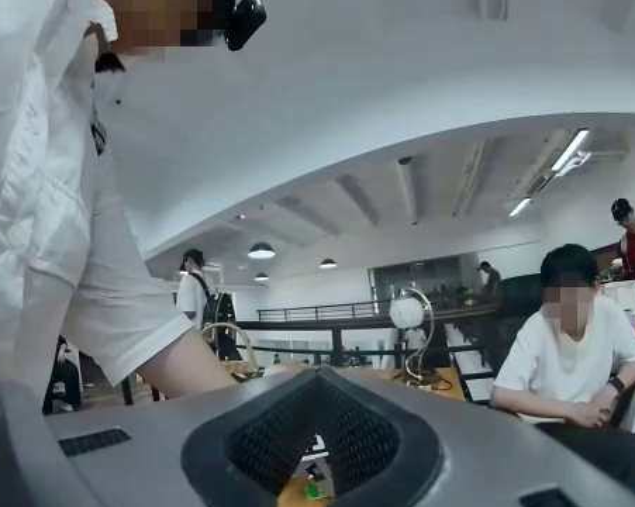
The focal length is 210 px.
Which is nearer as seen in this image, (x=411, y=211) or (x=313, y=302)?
(x=411, y=211)

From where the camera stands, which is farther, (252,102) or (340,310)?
(340,310)

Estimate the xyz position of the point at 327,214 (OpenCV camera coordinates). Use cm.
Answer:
(27.7, -109.3, 598.9)

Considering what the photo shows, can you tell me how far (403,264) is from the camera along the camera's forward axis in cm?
621.1

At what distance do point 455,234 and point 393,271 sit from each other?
2.132m

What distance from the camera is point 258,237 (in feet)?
21.636

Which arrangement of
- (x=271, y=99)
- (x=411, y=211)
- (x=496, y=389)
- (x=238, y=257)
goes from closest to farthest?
1. (x=496, y=389)
2. (x=271, y=99)
3. (x=411, y=211)
4. (x=238, y=257)

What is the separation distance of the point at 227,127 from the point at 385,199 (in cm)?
414.2

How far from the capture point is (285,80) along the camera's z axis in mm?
2088

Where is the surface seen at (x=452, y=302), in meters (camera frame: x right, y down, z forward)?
(3.802, 1.326, 5.346)

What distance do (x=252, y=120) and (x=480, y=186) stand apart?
16.105ft

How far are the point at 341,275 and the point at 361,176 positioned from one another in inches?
139.38

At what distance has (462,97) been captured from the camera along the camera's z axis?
1.206 meters

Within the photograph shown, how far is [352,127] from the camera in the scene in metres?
1.595

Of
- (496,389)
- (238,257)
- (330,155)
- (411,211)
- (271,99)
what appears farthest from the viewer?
(238,257)

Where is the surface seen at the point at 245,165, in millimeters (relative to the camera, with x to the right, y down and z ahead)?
(-757, -940, 2138)

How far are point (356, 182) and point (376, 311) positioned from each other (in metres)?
4.080

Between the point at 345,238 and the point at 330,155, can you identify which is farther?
the point at 345,238

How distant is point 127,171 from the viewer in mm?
2854

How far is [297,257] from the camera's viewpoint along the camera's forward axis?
7794 millimetres

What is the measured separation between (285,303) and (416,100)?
7331mm

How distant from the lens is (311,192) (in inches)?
190.13

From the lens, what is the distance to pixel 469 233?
538.1 cm
